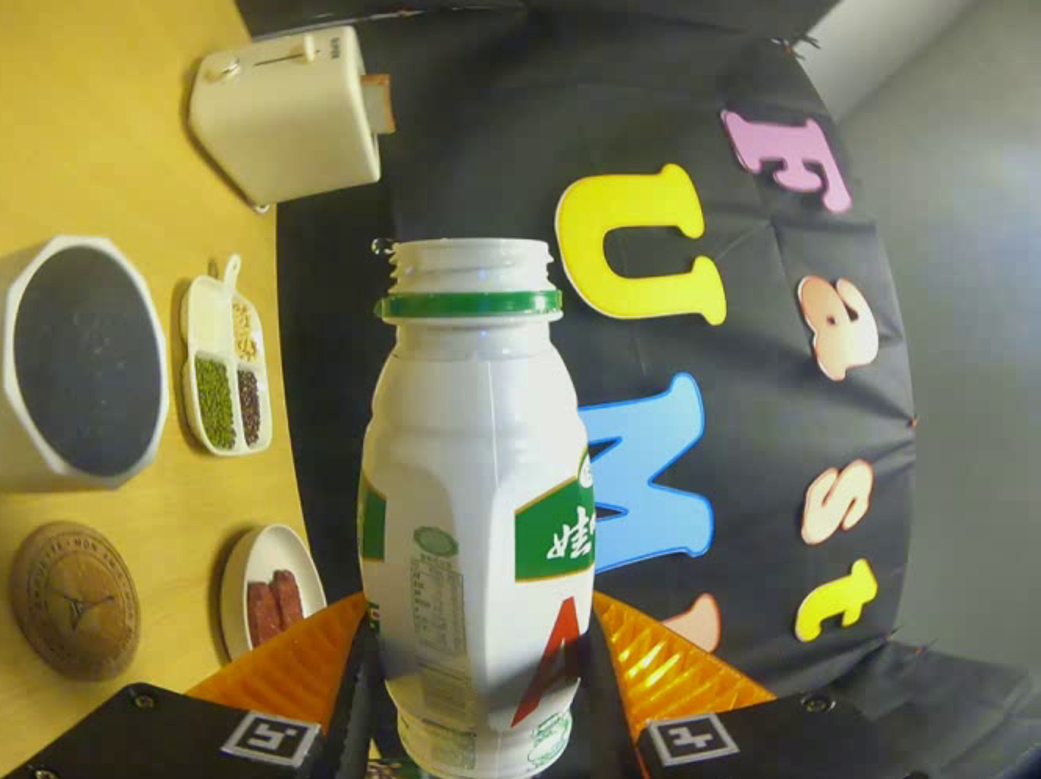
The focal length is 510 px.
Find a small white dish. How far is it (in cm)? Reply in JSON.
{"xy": [271, 549], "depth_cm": 43.8}
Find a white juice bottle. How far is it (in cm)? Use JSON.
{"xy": [473, 474], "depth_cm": 9.2}
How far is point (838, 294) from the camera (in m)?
0.941
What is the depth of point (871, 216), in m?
1.002
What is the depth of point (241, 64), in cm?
41.6
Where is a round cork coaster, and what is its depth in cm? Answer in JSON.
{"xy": [91, 592], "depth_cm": 19.7}
